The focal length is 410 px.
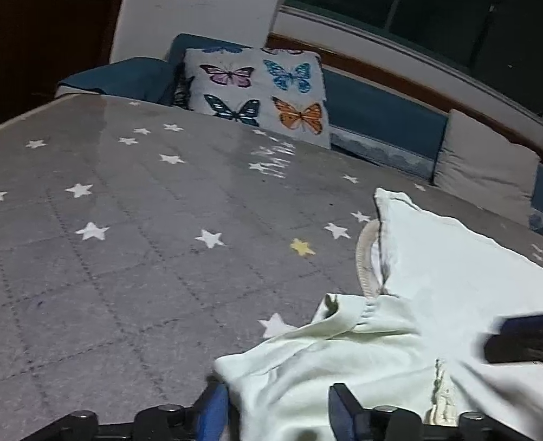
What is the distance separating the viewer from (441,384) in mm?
205

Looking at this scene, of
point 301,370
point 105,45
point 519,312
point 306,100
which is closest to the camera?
point 301,370

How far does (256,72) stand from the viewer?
1.629 meters

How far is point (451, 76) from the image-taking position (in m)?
2.394

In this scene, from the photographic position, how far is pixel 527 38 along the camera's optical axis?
7.639ft

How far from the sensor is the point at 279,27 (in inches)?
92.63

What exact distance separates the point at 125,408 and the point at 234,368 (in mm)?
56

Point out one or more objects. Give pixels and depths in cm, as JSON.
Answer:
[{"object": "grey cushion", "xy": [485, 166], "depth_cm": 179.2}, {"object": "grey star-patterned table", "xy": [104, 260], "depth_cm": 25.1}, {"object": "pale green garment", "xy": [389, 347], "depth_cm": 22.3}, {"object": "butterfly pillow", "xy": [259, 93], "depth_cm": 159.7}]

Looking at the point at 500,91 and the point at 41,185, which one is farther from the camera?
the point at 500,91

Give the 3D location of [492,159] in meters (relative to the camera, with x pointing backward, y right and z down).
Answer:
(-1.789, 1.086, -0.345)

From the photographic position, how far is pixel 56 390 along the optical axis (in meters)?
0.158

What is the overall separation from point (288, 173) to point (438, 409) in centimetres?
33.9

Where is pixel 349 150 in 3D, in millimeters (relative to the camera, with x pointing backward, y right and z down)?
(-1918, 371, -347)

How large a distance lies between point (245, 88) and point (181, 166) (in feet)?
4.148

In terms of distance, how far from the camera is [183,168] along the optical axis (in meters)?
0.413

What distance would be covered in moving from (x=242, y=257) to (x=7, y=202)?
0.200 m

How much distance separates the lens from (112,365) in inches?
7.11

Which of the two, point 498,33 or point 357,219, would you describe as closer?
point 357,219
